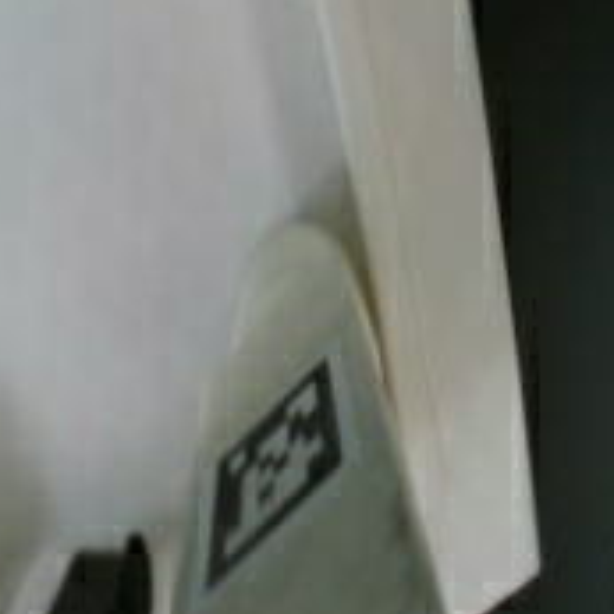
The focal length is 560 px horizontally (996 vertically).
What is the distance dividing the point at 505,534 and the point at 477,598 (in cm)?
1.1

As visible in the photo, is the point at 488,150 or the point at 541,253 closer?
the point at 488,150

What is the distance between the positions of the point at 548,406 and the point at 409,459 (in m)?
0.06

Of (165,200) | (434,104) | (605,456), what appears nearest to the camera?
(434,104)

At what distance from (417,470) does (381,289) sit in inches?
1.02

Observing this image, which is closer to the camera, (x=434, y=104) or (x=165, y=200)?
(x=434, y=104)

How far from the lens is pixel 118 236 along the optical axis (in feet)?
0.44

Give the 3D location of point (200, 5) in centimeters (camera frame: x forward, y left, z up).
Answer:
(12.6, 2.4, 3.8)

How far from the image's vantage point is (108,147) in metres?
0.13

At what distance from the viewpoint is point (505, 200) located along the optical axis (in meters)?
0.14

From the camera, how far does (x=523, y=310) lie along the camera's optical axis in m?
0.15

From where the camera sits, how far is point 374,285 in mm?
119

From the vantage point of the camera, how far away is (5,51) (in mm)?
126

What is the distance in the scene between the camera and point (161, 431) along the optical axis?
14.5 cm

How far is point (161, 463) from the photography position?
147 millimetres

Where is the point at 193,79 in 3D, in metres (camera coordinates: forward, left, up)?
(0.129, 0.026, 0.029)

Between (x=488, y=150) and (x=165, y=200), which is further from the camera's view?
(x=165, y=200)

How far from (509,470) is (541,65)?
5.9cm

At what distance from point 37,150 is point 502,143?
111mm

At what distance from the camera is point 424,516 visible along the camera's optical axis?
0.13 meters

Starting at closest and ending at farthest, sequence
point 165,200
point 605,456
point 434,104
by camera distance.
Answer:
point 434,104
point 165,200
point 605,456

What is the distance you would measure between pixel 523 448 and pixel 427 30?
0.06m

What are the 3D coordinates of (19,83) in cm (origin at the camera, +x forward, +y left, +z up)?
(12.7, 6.3, 2.8)
